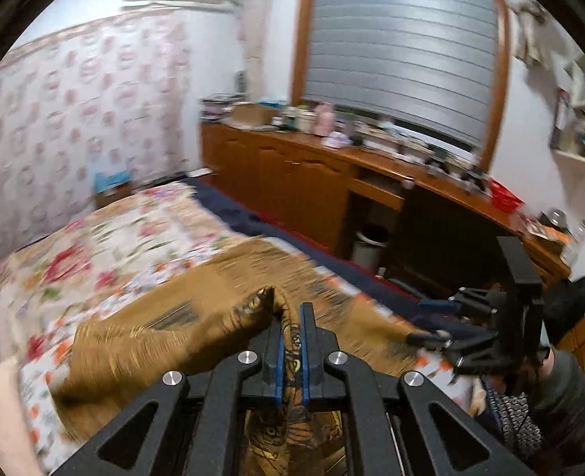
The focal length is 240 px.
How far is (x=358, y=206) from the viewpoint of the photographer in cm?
140.9

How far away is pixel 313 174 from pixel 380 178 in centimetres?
39.1

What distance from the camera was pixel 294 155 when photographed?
141.9 centimetres

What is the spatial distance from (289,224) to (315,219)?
0.237m

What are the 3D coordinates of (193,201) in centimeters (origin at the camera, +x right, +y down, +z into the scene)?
(-49.5, -18.9, 114.9)

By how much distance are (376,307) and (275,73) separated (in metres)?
1.993

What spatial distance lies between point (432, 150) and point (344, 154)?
1.857 ft

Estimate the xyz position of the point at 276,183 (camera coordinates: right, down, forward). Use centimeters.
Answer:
(-11.0, -36.5, 161.1)

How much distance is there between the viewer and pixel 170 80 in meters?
1.467

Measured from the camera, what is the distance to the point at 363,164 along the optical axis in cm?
116.3

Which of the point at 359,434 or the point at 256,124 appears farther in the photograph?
the point at 256,124

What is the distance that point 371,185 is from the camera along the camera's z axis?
118.1cm

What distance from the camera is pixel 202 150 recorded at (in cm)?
204.4

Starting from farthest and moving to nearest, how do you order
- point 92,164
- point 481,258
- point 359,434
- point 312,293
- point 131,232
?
point 92,164, point 131,232, point 481,258, point 312,293, point 359,434

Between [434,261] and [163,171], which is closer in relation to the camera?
[434,261]

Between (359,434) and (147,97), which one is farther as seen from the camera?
(147,97)

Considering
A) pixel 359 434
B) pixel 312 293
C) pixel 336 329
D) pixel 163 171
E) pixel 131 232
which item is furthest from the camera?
pixel 163 171

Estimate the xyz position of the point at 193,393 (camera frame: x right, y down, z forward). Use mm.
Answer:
(-32, 49, 62)

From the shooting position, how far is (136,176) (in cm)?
163.6

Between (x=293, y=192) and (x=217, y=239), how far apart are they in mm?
757

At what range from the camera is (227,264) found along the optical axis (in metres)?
0.388

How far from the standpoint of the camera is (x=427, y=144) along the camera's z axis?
1259mm

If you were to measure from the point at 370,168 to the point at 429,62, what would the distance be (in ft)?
2.745
